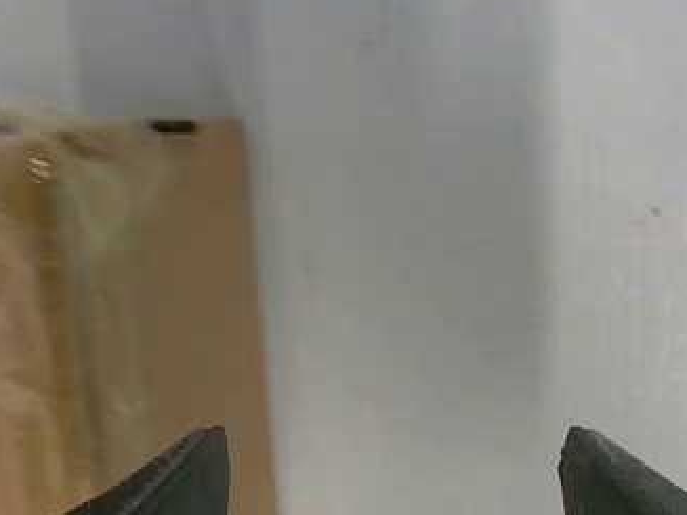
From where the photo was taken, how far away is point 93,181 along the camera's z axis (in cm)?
17.9

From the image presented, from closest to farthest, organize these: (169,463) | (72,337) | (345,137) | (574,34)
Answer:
(169,463), (72,337), (574,34), (345,137)

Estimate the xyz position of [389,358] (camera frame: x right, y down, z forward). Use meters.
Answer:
(0.014, 0.031, 0.249)

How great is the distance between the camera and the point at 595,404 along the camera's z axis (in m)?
0.234

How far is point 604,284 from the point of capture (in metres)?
0.229

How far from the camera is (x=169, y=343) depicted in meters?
0.206

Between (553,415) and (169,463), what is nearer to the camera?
(169,463)

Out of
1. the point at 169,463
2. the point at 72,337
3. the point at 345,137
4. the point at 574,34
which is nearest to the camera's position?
the point at 169,463

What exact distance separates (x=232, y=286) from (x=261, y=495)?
0.068 m

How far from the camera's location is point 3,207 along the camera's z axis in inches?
6.60

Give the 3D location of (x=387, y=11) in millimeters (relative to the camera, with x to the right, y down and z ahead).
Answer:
(13, -67, 234)

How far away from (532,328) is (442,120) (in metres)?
0.065

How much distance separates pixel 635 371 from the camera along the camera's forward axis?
23.0cm

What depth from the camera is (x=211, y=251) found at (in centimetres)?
22.8

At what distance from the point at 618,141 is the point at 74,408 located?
153mm

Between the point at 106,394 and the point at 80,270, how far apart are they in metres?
0.028

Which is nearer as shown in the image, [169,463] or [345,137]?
[169,463]

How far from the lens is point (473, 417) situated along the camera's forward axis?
0.802 feet

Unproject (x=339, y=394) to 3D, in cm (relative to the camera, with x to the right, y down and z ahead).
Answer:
(-0.1, 4.3, 25.5)

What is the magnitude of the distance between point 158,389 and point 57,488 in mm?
35

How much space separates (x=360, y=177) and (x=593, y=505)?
14.0 cm

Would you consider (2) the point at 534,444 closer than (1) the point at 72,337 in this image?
No

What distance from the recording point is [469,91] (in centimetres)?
23.1
